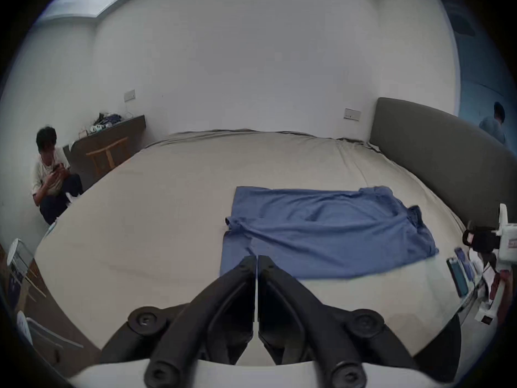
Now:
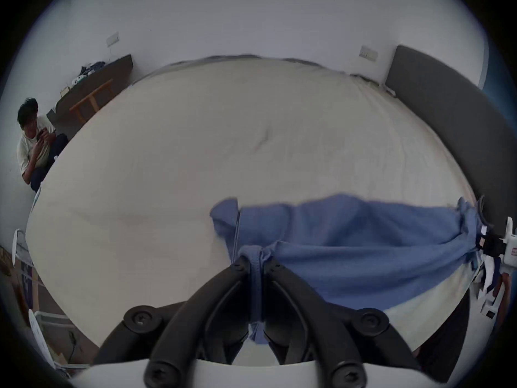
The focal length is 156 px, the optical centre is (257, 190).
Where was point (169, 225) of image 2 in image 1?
[184, 286]
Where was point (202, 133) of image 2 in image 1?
[206, 220]
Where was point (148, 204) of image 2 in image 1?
[168, 270]
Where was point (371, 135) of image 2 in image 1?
[342, 209]
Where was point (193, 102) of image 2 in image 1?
[199, 186]
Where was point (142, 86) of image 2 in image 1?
[155, 155]
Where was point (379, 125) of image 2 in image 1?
[353, 196]
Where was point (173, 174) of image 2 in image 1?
[185, 251]
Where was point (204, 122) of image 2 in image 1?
[207, 209]
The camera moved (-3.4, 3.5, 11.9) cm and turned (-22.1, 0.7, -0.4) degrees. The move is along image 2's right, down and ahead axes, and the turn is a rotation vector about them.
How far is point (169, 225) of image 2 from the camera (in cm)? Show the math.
In image 1: (184, 286)
Lens distortion: too large to triangulate
Depth by eye ≈ 17.7 cm
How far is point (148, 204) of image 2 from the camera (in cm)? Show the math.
In image 1: (168, 270)
Lens distortion: too large to triangulate
Depth by eye ≈ 19.2 cm
